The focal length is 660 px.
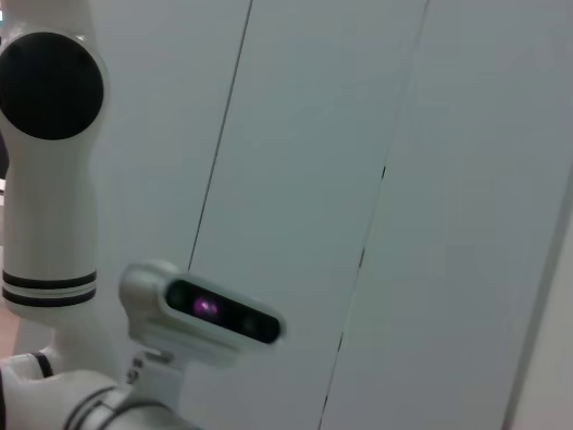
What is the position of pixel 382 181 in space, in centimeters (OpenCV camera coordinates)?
(17.2, -6.1, 118.1)

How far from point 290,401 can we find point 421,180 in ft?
1.57

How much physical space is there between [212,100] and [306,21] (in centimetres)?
21.2

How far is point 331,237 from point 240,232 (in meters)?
0.16

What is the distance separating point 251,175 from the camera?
1.18 m

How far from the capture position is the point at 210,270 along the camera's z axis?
119.3 centimetres

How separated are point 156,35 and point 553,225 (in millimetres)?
768

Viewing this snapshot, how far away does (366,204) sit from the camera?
1185 mm

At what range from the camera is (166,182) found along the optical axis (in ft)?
3.78

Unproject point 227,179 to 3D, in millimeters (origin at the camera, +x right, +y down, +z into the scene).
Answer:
(-105, -64, 1177)

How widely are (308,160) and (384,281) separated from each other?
0.855 ft

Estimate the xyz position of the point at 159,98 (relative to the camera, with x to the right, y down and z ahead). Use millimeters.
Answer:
(-218, -200, 1140)

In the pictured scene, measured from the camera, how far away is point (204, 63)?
3.732 ft

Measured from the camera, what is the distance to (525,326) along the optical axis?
1.18m

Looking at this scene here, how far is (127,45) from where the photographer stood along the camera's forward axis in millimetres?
1132

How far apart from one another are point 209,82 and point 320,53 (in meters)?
0.20

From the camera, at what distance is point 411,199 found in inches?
46.54

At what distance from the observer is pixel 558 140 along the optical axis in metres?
1.16
